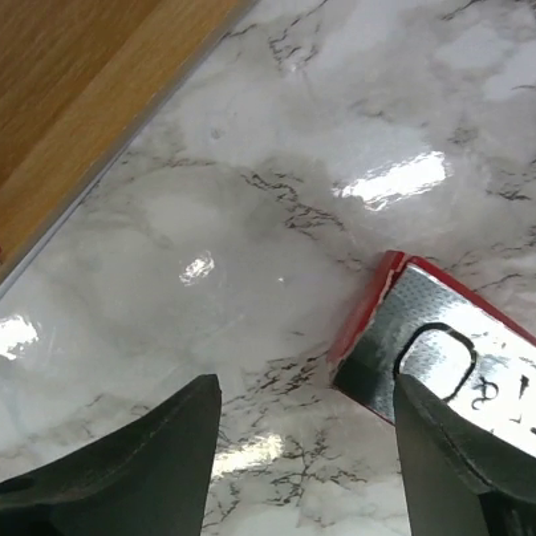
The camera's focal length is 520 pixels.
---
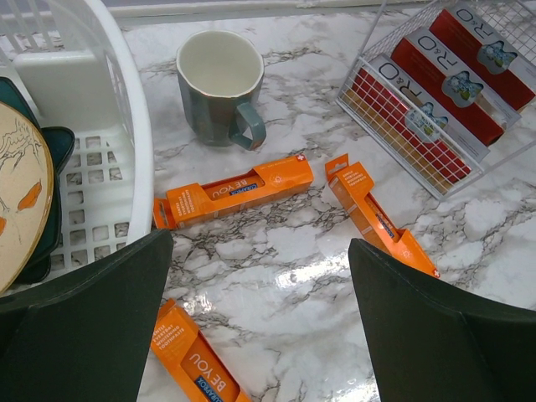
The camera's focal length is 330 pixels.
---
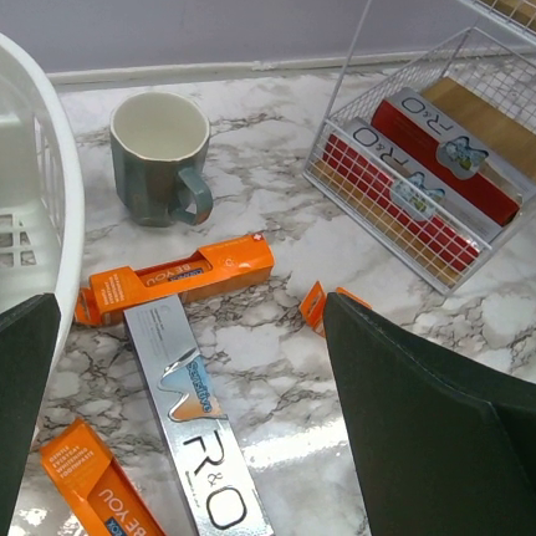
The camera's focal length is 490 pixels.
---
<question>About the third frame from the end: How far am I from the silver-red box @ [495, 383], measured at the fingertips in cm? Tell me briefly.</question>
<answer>About 6.3 cm from the silver-red box @ [495, 383].</answer>
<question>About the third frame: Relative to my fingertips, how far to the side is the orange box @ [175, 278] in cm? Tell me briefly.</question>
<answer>2.0 cm left, roughly.</answer>
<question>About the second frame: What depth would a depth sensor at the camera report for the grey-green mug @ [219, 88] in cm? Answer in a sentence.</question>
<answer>I'd say 32.0 cm.</answer>
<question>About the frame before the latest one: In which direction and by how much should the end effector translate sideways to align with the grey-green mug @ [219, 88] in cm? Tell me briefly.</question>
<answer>Just about 4.3 cm left.</answer>
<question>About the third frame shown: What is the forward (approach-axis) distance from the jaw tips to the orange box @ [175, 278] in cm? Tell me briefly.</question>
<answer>Close to 16.4 cm.</answer>
